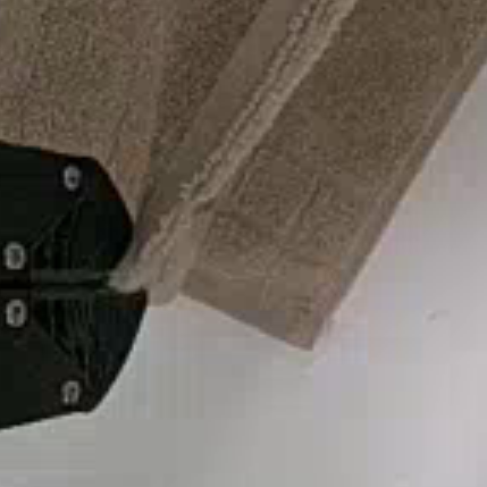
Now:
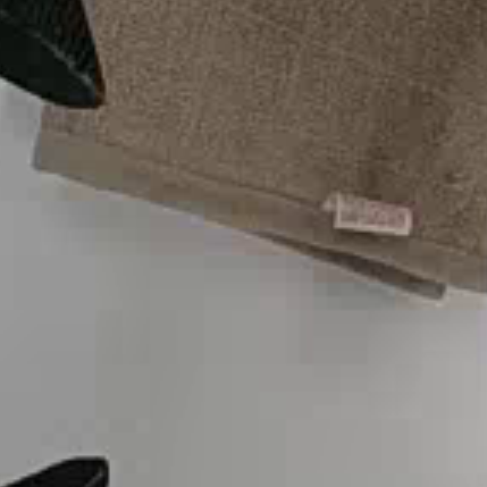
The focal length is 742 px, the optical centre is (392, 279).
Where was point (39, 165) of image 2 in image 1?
moved
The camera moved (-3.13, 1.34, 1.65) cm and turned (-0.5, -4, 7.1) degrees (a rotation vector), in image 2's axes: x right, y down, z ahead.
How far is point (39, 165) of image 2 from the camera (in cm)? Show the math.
Same point in image 1: it moved, so can't triangulate
Depth by eye ≈ 24.3 cm
